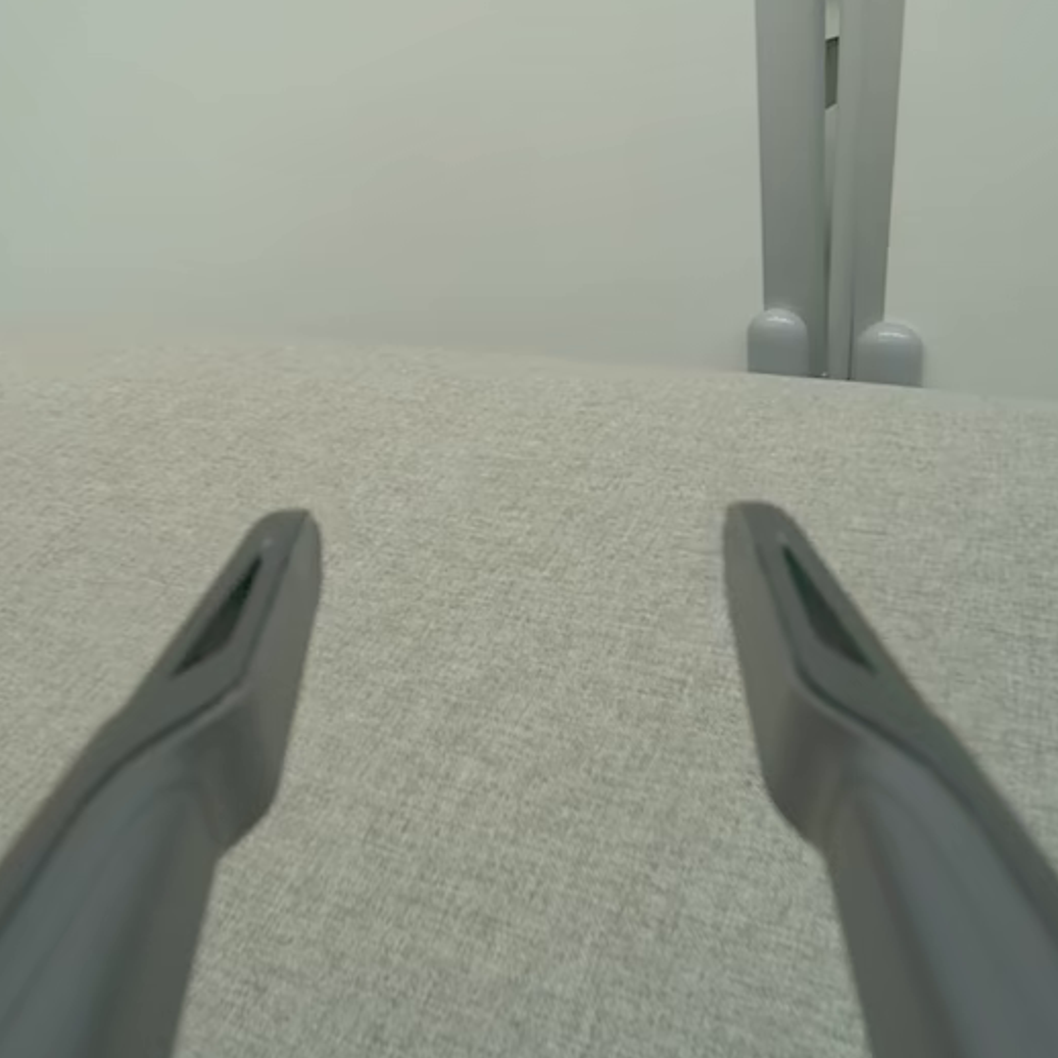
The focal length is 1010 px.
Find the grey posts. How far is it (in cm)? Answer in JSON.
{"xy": [787, 33], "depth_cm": 55.4}
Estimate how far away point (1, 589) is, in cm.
30.6
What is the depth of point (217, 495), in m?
0.330
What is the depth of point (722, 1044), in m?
0.164
